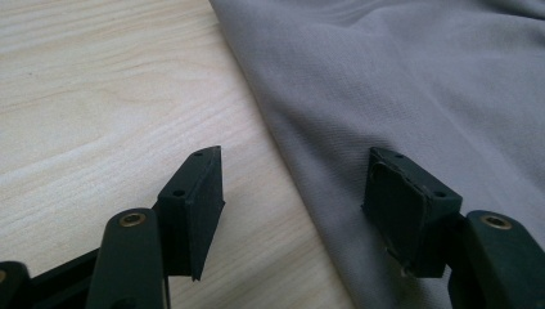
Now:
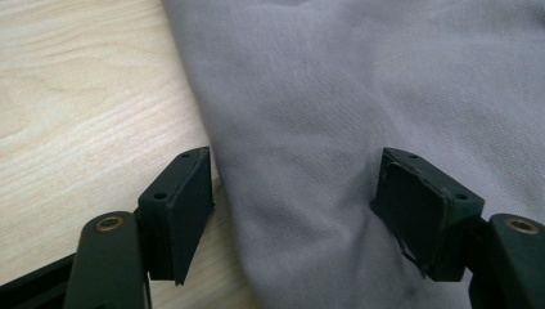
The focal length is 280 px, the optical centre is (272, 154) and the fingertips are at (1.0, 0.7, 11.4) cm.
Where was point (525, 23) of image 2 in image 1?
[524, 43]
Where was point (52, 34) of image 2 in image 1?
[118, 51]
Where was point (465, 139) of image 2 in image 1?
[493, 139]
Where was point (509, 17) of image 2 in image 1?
[511, 37]
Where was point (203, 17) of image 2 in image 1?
[274, 34]
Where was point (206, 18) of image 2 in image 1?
[277, 35]
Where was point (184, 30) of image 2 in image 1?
[255, 45]
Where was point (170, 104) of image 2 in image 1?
[232, 113]
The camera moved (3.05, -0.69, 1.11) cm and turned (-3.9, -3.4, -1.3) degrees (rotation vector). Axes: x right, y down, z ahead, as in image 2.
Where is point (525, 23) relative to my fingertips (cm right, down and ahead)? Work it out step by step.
Same point in image 1: (524, 43)
Lens distortion: small
Without the rotation = (524, 43) rotated by (3.9, 3.4, 1.3) degrees = (567, 19)
Parallax in x = 567 - 525 = 42 px
Pixels from centre = 567 - 272 = 295 px
Depth = (focal length · move right - pixels from centre · move ahead) / parallax = (280 · 3.05 - 295 · 1.11) / 42 = (854 - 327.45) / 42 = 526.55 / 42 = 12.5 cm
Right of the camera = (x - centre x) · depth / focal length = (525 - 272) · 12.5 / 280 = 11.3 cm
Down from the camera = (y - centre y) · depth / focal length = (23 - 154) · 12.5 / 280 = -5.8 cm
Offset = (right, down, depth) - fingertips = (11.3, -5.8, 12.5) - (1.0, 0.7, 11.4) = (10.3, -6.5, 1.1) cm
Between the fingers? no
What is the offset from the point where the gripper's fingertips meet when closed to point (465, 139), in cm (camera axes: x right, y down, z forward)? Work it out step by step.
Same point in image 1: (493, 139)
Lens distortion: small
Without the rotation = (493, 139) rotated by (3.9, 3.4, 1.3) degrees = (523, 124)
Parallax in x = 523 - 465 = 58 px
Pixels from centre = 523 - 272 = 251 px
Depth = (focal length · move right - pixels from centre · move ahead) / parallax = (280 · 3.05 - 251 · 1.11) / 58 = (854 - 278.61) / 58 = 575.39 / 58 = 9.9 cm
Right of the camera = (x - centre x) · depth / focal length = (465 - 272) · 9.9 / 280 = 6.8 cm
Down from the camera = (y - centre y) · depth / focal length = (139 - 154) · 9.9 / 280 = -0.5 cm
Offset = (right, down, depth) - fingertips = (6.8, -0.5, 9.9) - (1.0, 0.7, 11.4) = (5.8, -1.2, -1.5) cm
Between the fingers? no
